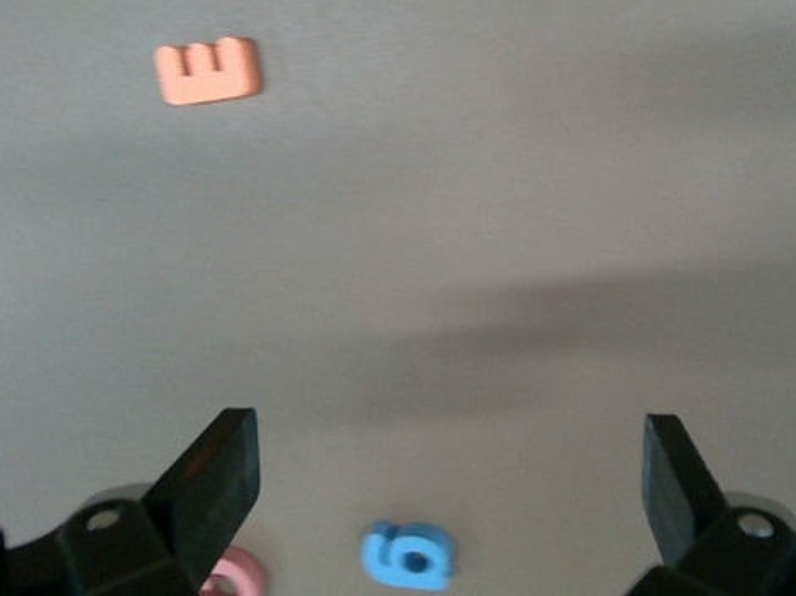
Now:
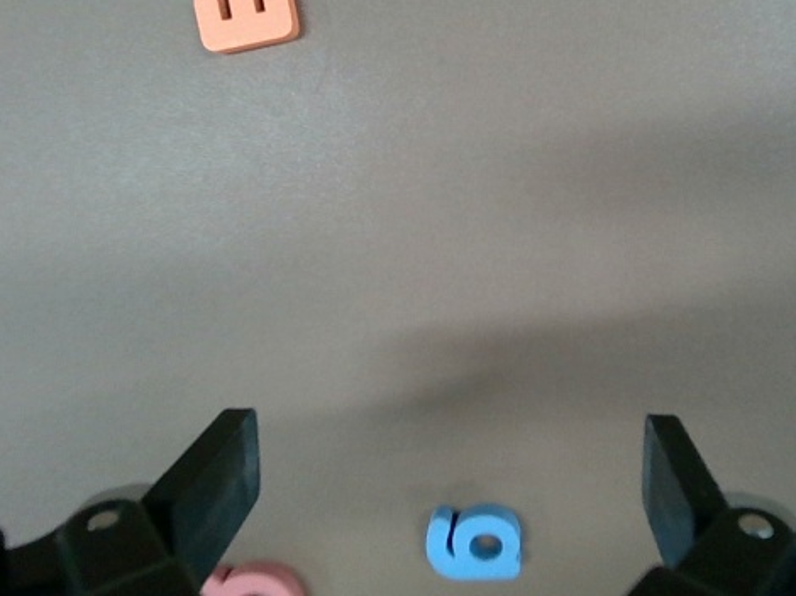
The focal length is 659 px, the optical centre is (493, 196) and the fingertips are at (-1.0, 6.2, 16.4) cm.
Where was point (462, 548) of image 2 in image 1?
[396, 561]
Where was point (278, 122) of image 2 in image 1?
[237, 169]
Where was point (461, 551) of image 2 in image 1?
[395, 563]
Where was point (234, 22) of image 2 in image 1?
[193, 79]
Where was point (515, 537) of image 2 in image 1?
[443, 556]
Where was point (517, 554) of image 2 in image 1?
[445, 570]
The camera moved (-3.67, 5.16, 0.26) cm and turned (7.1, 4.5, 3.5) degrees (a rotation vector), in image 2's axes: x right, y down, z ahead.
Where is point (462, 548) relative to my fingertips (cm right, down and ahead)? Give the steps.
Same point in image 1: (396, 561)
Lens distortion: small
Without the rotation = (396, 561) rotated by (-7.1, -4.5, -3.5) degrees = (359, 690)
Shift in y = 690 - 548 = 142 px
Pixels from centre = 690 - 196 = 494 px
Depth = (focal length × move down - pixels from centre × move ahead) / shift = (659 × 5.16 - 494 × 0.26) / 142 = (3400.44 - 128.44) / 142 = 3272 / 142 = 23.0 cm
Right of the camera = (x - centre x) × depth / focal length = (462 - 493) × 23.0 / 659 = -1.1 cm
Down from the camera = (y - centre y) × depth / focal length = (548 - 196) × 23.0 / 659 = 12.3 cm
Offset = (right, down, depth) - fingertips = (-1.1, 12.3, 23.0) - (-1.0, 6.2, 16.4) = (-0.1, 6.1, 6.6) cm
Between the fingers? no
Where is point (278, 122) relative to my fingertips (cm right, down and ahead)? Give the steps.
Same point in image 1: (237, 169)
Lens distortion: small
Without the rotation = (237, 169) rotated by (-7.1, -4.5, -3.5) degrees = (175, 269)
Shift in y = 269 - 122 = 147 px
Pixels from centre = 269 - 196 = 73 px
Depth = (focal length × move down - pixels from centre × move ahead) / shift = (659 × 5.16 - 73 × 0.26) / 147 = (3400.44 - 18.98) / 147 = 3381.46 / 147 = 23.0 cm
Right of the camera = (x - centre x) × depth / focal length = (278 - 493) × 23.0 / 659 = -7.5 cm
Down from the camera = (y - centre y) × depth / focal length = (122 - 196) × 23.0 / 659 = -2.6 cm
Offset = (right, down, depth) - fingertips = (-7.5, -2.6, 23.0) - (-1.0, 6.2, 16.4) = (-6.5, -8.8, 6.6) cm
Between the fingers? no
